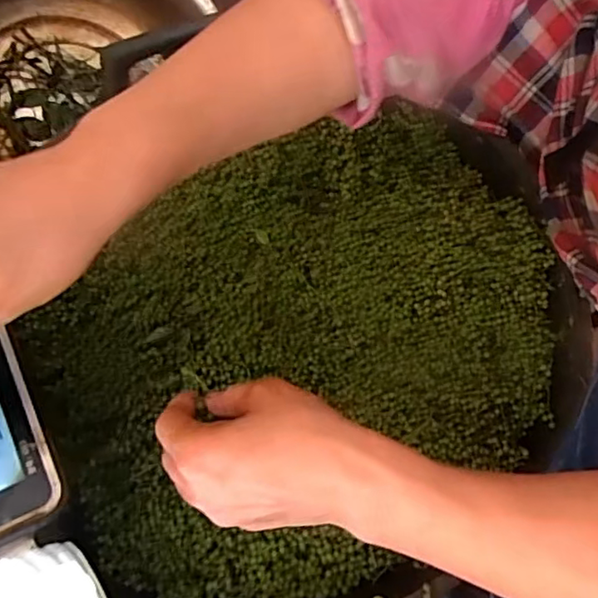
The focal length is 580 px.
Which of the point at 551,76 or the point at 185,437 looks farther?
the point at 551,76

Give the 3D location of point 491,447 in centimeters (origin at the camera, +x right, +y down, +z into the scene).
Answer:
(15.4, 11.8, 45.8)

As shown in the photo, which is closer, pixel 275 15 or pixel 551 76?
pixel 275 15

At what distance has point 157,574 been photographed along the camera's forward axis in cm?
45.5

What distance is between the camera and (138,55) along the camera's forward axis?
1.586ft

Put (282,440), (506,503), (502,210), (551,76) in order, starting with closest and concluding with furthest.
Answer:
(506,503), (282,440), (551,76), (502,210)

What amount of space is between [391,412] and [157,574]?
20.8 centimetres

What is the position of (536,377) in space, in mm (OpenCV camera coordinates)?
(197, 64, 465)

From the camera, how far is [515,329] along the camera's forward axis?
1.589 ft

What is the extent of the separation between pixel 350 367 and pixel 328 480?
0.240 meters

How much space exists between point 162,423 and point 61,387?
228 millimetres

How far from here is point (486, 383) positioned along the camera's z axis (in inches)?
18.74

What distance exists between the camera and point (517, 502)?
263 millimetres

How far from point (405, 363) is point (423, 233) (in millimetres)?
117

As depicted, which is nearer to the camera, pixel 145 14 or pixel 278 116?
pixel 278 116

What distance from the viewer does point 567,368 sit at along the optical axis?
44.5 centimetres

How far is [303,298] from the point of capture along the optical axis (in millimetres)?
525

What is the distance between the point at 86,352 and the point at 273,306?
0.163 meters

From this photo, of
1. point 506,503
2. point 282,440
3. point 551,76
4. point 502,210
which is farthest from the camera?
point 502,210

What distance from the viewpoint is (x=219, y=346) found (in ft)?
1.713

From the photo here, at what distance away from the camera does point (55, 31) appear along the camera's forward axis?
69.6 centimetres

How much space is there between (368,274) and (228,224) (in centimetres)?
13.8

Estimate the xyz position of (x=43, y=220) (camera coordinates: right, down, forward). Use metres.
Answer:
(-0.103, -0.033, 0.257)
